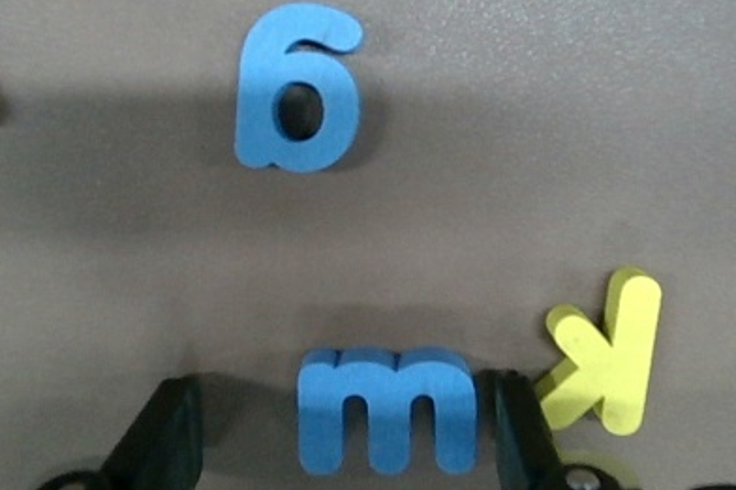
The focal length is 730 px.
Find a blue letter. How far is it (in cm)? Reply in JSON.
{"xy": [383, 378], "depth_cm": 14.7}
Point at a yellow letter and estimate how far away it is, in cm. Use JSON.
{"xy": [601, 374], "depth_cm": 14.6}
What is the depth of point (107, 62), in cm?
14.6
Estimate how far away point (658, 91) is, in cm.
14.8
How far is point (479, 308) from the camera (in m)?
0.15
